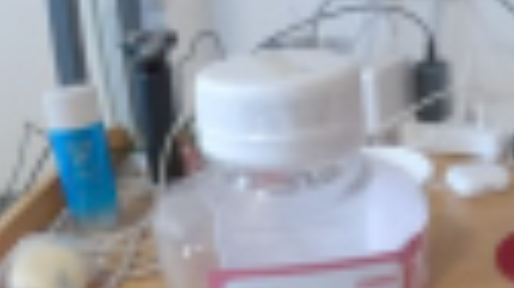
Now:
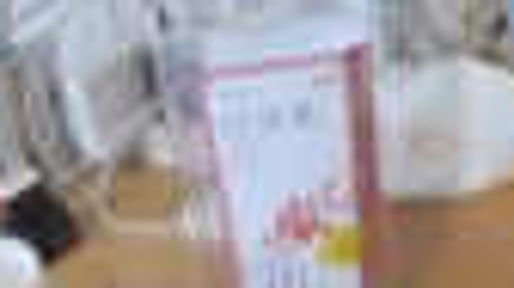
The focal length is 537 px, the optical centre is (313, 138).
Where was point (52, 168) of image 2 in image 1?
hidden
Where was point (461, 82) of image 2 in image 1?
out of view
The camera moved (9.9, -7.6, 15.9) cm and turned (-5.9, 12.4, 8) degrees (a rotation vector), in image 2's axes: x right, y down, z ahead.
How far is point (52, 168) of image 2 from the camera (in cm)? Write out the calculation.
In image 1: hidden, so can't triangulate
Depth ~ 37.2 cm
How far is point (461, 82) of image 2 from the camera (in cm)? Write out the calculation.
In image 1: out of view, so can't triangulate
Depth ~ 34.6 cm
